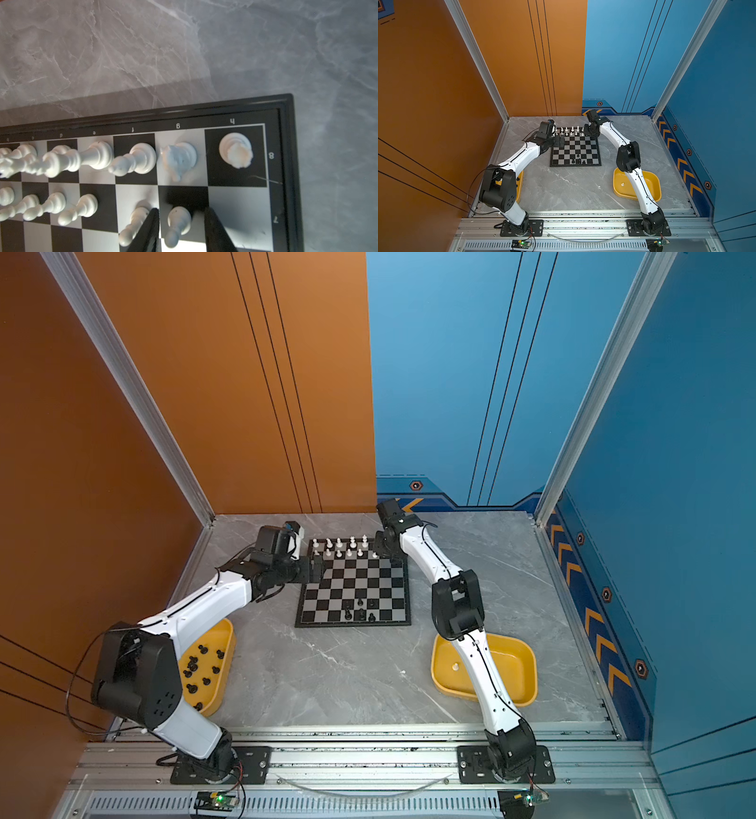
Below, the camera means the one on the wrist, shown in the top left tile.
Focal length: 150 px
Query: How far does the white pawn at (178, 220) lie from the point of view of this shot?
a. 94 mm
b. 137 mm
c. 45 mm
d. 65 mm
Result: a
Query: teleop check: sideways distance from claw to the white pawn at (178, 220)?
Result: left: 1 mm
